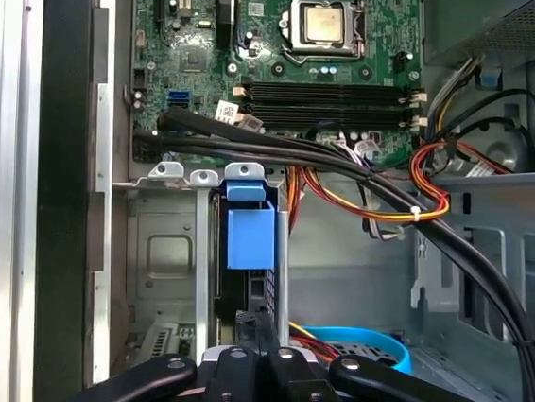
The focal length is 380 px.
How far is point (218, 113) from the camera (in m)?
0.238
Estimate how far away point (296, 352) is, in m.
0.114
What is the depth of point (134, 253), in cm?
30.9
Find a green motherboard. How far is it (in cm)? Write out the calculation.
Pixel: (179, 57)
Edge pixels: (132, 38), (421, 38)
Span in the image = 421 − 132 = 289 px
Physical span ≈ 24.6 cm
Depth = focal length × physical span / span in the image = 380 × 24.6 / 289 = 32.3 cm
